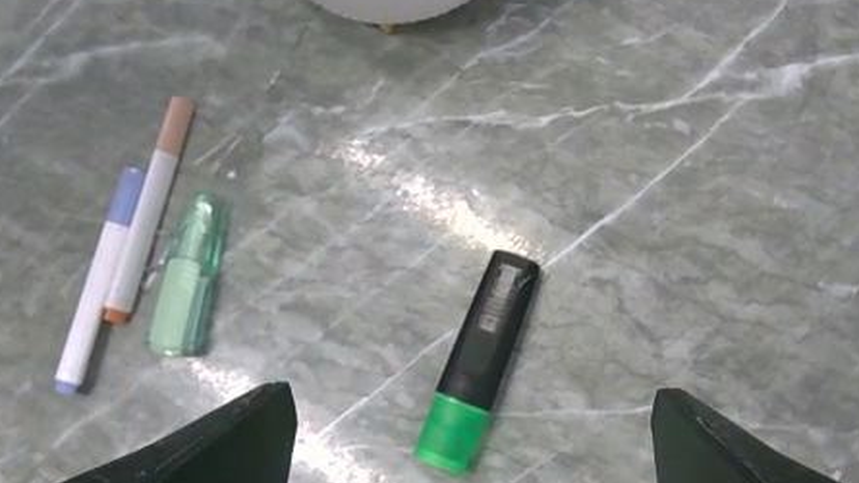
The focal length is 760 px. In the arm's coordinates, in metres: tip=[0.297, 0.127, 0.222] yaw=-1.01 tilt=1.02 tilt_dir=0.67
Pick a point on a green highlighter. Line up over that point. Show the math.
Green highlighter: at (485, 342)
Going straight down, the gripper lands at: (567, 408)
Error right in the picture: about -0.037 m
Error up in the picture: about 0.030 m
Picture right, in the arm's axes = (cos(yaw), sin(yaw)) = (cos(-1.01), sin(-1.01)) = (0.532, -0.847)
Picture up, in the arm's axes = (-sin(yaw), cos(yaw)) = (0.847, 0.532)
Move = error right * picture right + error up * picture up = -0.037 * (0.532, -0.847) + 0.030 * (0.847, 0.532) = (0.006, 0.047) m
Target = tip + move = (0.297, 0.127) + (0.006, 0.047) = (0.303, 0.174) m
Distance to move = sqrt(0.006^2 + 0.047^2) = 0.047 m
Lined up before the move (within 0.02 m)? 0.047 >= 0.02, so no
